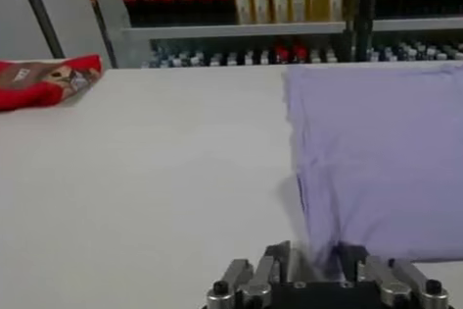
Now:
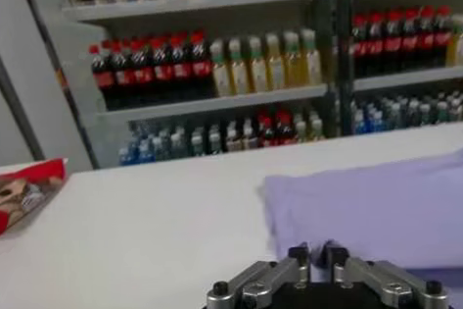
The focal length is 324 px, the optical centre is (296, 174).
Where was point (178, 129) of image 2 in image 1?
[197, 54]
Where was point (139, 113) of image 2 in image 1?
[162, 32]
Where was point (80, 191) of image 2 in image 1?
[115, 82]
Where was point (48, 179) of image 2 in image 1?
[89, 70]
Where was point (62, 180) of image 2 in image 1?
[99, 74]
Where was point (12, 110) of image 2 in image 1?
[38, 19]
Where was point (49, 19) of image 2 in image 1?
out of view
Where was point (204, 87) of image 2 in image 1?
[225, 12]
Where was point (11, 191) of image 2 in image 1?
[60, 74]
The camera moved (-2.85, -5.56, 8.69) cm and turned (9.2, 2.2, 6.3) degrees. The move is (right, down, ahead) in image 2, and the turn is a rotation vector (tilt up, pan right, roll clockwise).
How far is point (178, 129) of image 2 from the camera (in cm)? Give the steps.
In image 1: (197, 54)
Lens distortion: small
Without the rotation = (197, 54) rotated by (-9.2, -2.2, -6.3) degrees = (178, 121)
Parallax in y = 121 - 129 = -8 px, too small to triangulate
Depth by eye ≈ 136.5 cm
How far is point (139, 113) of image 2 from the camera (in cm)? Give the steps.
In image 1: (162, 32)
Lens distortion: small
Without the rotation = (162, 32) rotated by (-9.2, -2.2, -6.3) degrees = (143, 104)
Parallax in y = 104 - 113 = -9 px, too small to triangulate
Depth by eye ≈ 120.7 cm
